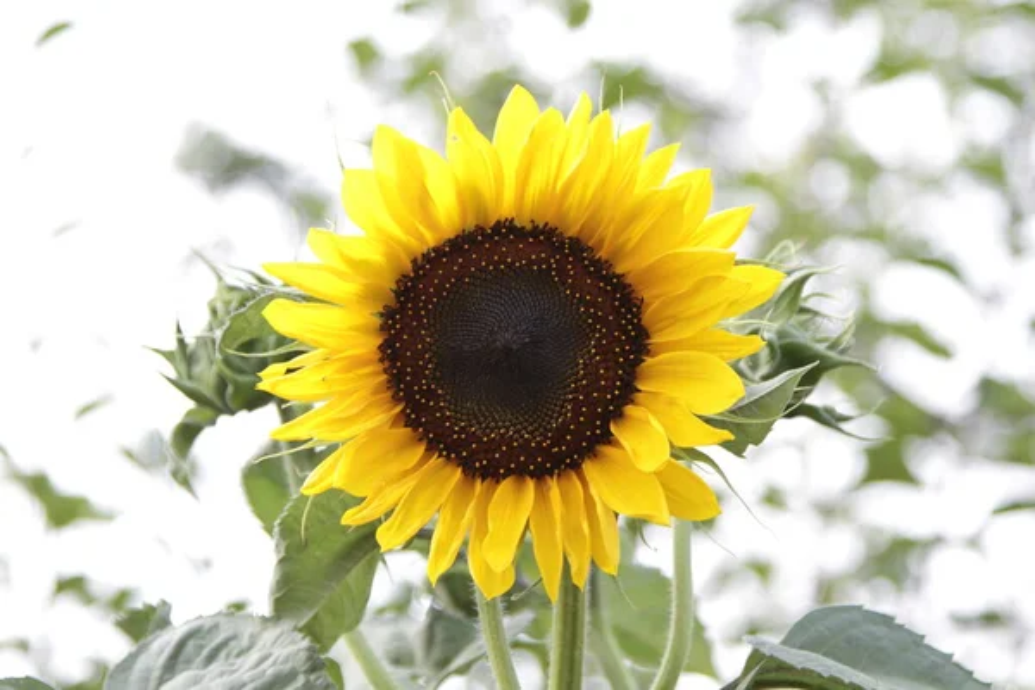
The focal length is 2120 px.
What's the flower disc florets at (513, 349)'s width? Roughly 8.0 centimeters
For a 30 centimeters opening, is the sunflower at (518, 340) narrow enough? True or false? True
Check the length of the yellow petal at (332, 285). Roughly 4.0 centimeters
